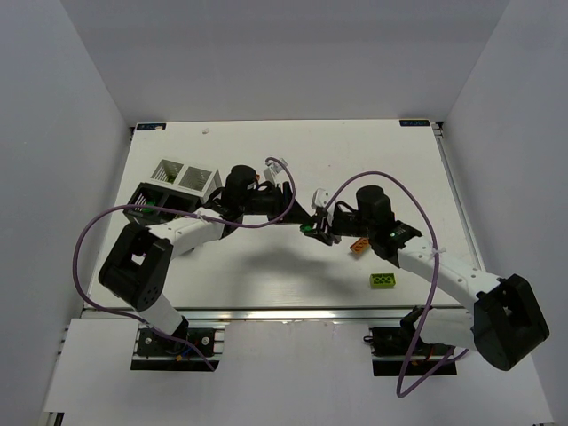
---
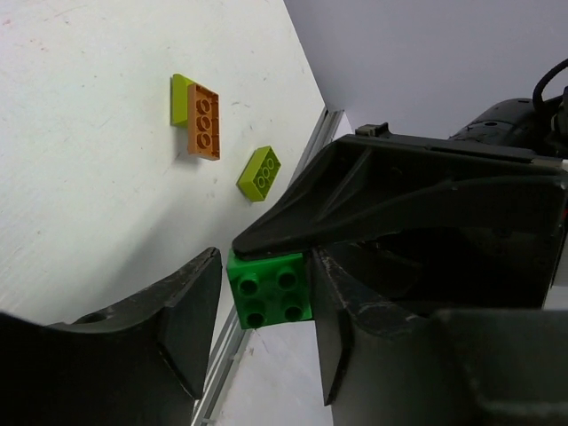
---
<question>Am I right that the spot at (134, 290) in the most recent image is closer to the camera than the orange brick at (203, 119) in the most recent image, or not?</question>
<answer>yep</answer>
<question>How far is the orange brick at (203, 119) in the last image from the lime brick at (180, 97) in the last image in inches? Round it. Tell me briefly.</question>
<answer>1 inch or so.</answer>
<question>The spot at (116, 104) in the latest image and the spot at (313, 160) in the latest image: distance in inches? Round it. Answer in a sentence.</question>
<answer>The distance is about 7 inches.</answer>
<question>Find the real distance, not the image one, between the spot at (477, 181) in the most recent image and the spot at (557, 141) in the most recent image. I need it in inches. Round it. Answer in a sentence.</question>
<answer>It's about 4 inches.</answer>
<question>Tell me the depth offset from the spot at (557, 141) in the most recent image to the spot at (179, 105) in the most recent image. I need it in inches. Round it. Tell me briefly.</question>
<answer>Estimated 5 inches.</answer>
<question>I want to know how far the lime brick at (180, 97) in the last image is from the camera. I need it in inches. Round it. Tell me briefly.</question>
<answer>Somewhere near 12 inches.</answer>
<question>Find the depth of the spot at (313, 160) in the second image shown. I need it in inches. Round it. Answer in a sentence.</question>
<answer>That's 7 inches.</answer>
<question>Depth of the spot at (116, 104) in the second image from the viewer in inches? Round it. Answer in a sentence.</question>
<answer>Its depth is about 11 inches.</answer>
